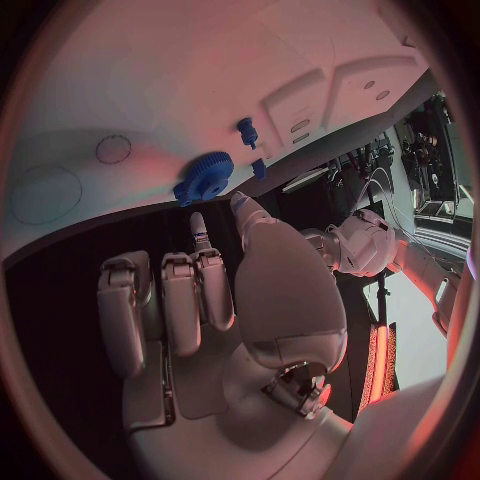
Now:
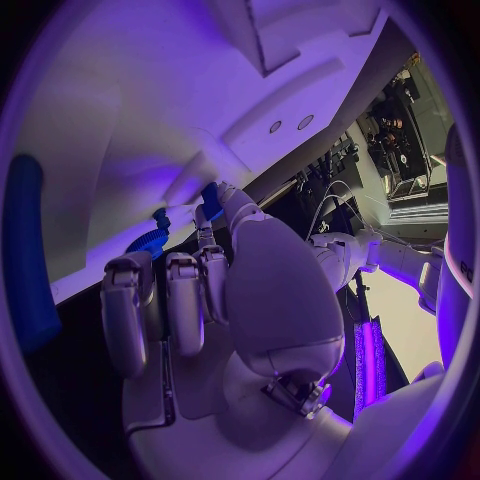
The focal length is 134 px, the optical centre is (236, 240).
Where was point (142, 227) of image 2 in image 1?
[220, 134]
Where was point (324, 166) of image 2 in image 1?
[363, 158]
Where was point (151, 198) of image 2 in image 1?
[257, 92]
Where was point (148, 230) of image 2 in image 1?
[220, 146]
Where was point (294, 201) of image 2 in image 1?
[321, 191]
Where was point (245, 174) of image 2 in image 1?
[320, 126]
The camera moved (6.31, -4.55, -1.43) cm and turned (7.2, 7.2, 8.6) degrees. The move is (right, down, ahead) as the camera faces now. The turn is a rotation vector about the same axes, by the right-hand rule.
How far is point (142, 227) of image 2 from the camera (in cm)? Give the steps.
Match in image 1: (220, 134)
Lens distortion: too large to triangulate
Depth by eye ≈ 12.2 cm
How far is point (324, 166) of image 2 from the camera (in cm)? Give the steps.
Match in image 1: (363, 158)
Lens distortion: too large to triangulate
Depth by eye ≈ 60.6 cm
